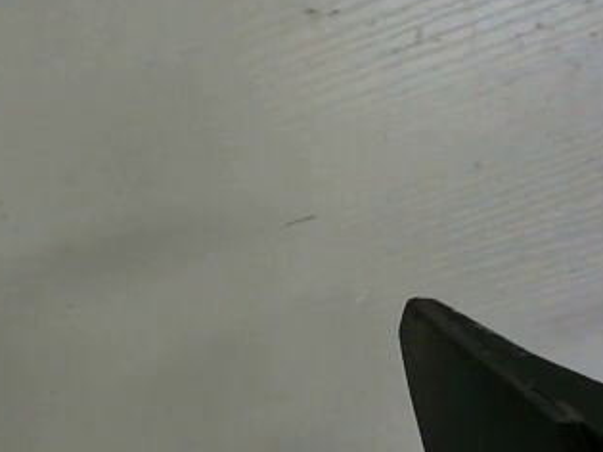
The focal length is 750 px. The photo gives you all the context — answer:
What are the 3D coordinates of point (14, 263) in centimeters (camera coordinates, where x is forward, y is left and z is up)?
(23.7, 9.5, -1.2)

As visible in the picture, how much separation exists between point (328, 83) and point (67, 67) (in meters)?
0.08

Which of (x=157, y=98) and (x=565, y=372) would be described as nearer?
(x=565, y=372)

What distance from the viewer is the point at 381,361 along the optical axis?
245 mm

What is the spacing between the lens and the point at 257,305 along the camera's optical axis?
0.794 ft

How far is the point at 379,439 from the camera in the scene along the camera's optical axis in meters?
0.25

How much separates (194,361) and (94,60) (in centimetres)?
10.2

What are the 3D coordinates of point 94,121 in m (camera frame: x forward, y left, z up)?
(0.234, 0.066, 0.034)

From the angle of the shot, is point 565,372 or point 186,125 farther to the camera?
point 186,125

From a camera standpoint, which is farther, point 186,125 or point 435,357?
point 186,125

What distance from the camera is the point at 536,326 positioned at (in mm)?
246

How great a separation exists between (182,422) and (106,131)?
0.325 feet

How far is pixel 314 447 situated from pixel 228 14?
142mm

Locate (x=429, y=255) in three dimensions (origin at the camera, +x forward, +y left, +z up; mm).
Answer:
(242, -40, -9)

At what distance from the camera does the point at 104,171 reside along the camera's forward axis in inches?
9.27

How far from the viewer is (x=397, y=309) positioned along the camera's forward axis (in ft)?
0.80

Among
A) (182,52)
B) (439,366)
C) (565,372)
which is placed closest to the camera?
(565,372)

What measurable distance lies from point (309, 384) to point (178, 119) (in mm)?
95

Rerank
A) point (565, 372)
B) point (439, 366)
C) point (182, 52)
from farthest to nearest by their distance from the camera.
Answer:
point (182, 52)
point (439, 366)
point (565, 372)

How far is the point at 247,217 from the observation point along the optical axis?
239mm

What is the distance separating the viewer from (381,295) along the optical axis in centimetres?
24.3

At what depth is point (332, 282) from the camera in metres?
0.24

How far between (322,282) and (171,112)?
7.3cm
